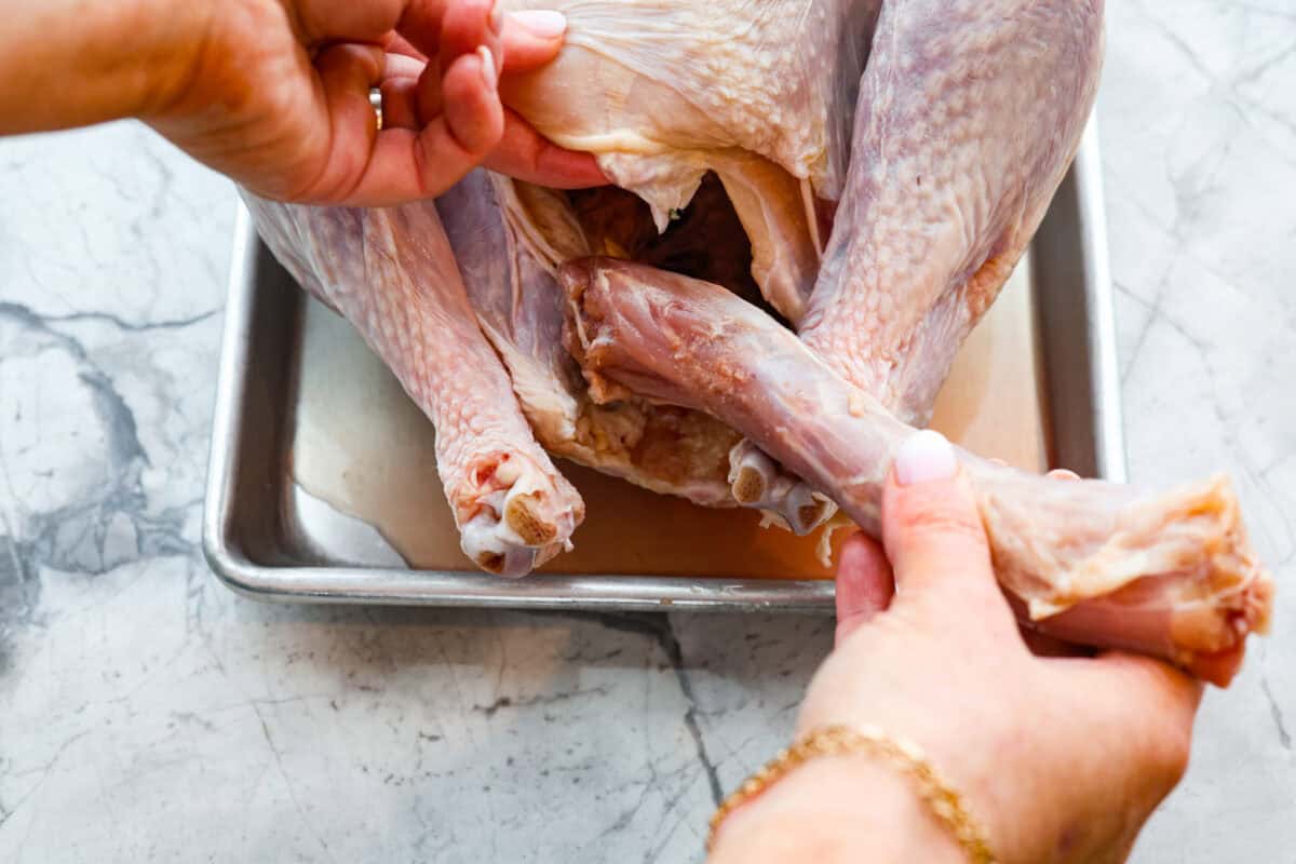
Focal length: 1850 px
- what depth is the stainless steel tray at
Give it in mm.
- About 665 millimetres.
